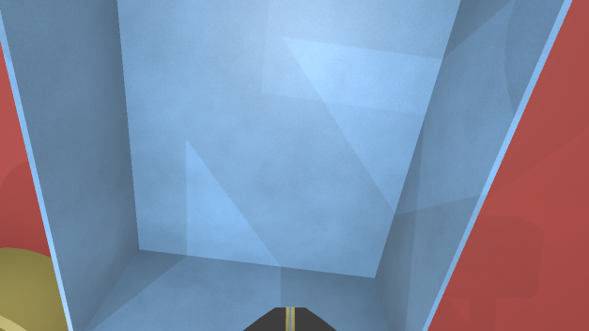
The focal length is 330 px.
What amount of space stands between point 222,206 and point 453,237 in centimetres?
13.4

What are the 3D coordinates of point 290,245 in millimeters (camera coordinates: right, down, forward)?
(-2, 54, 225)

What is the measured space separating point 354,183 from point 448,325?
0.488ft

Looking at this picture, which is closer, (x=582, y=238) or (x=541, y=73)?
(x=541, y=73)

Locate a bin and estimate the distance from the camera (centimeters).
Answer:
[266, 149], 19.5 centimeters

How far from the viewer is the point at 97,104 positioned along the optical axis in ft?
0.52

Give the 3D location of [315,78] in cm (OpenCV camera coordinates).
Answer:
(1.1, -4.6, 17.7)

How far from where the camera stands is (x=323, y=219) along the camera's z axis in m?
0.21

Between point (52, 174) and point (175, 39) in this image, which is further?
point (175, 39)

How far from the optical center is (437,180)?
0.16m

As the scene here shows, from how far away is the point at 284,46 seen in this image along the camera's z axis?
170 millimetres

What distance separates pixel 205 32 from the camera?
16.9cm

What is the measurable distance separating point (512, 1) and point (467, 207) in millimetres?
76

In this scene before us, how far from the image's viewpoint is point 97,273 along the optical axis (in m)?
0.18

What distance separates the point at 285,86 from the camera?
0.18 meters

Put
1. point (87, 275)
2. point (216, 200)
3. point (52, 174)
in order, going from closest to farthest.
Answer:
1. point (52, 174)
2. point (87, 275)
3. point (216, 200)

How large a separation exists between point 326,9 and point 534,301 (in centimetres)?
25.0

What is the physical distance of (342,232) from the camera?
219 millimetres
